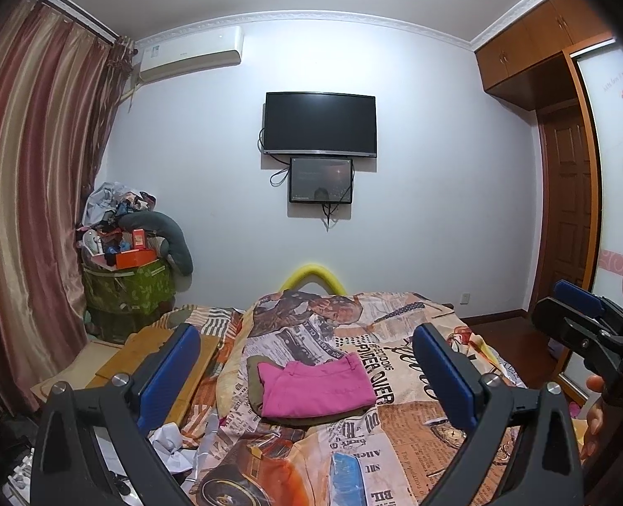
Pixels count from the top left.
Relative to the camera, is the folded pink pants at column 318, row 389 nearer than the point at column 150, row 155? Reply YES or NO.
YES
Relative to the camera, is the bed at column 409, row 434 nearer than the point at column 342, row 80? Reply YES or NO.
YES
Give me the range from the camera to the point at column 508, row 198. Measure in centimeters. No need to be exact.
around 170 centimeters
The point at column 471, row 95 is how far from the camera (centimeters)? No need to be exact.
around 152 centimeters
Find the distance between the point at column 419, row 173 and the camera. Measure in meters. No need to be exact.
around 1.64 meters
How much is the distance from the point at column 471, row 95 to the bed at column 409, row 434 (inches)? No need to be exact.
around 91 inches
